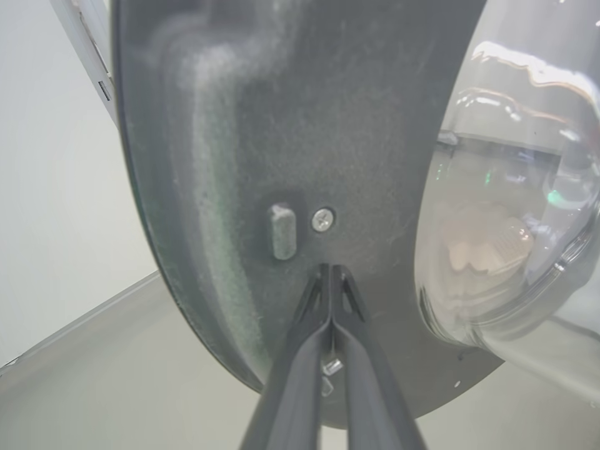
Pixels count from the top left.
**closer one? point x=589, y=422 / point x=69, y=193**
Point x=589, y=422

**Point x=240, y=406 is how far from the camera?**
0.50m

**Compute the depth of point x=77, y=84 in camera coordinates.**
0.62m

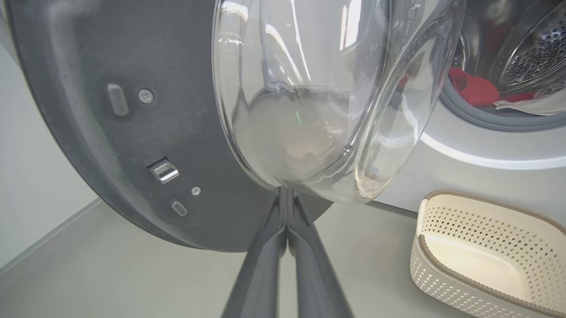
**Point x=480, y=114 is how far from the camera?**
0.38m

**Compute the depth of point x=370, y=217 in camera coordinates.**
0.58m

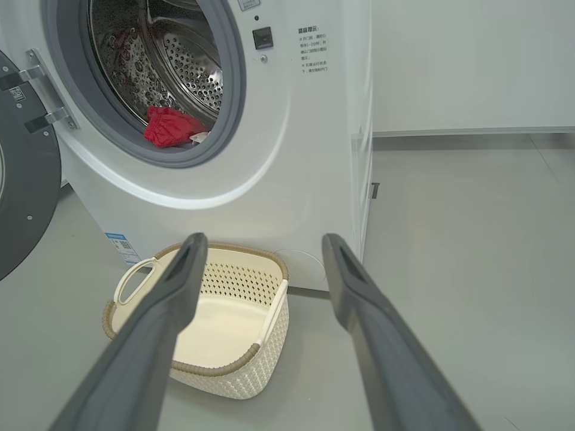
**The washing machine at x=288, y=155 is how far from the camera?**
0.40m

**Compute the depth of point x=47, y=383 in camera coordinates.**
0.48m

